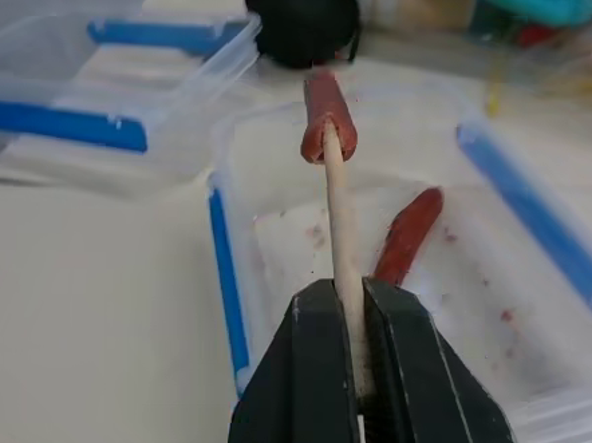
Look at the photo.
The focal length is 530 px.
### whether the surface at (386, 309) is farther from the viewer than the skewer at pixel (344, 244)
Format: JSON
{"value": false}

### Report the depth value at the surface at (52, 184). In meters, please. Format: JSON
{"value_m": 0.395}

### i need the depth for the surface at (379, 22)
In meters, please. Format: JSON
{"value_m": 0.493}

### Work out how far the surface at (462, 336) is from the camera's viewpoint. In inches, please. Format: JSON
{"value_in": 9.7}

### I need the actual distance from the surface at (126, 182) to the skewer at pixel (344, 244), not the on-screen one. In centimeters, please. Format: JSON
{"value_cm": 30.8}

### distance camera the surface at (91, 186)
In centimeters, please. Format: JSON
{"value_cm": 38.1}

